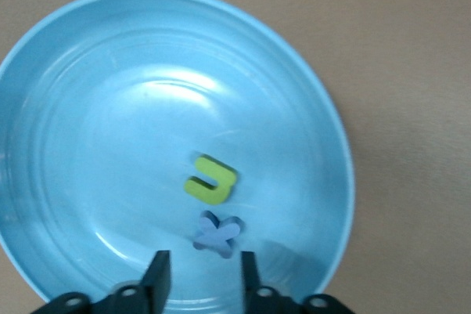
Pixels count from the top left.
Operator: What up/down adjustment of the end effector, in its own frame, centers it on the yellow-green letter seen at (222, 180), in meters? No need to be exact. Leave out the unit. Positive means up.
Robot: 0.05
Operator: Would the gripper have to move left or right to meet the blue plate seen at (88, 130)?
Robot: left
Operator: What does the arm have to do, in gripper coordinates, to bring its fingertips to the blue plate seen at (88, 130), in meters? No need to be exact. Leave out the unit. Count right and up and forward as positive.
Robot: [-0.07, 0.08, 0.01]
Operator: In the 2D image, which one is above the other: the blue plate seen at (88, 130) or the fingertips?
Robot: the blue plate seen at (88, 130)
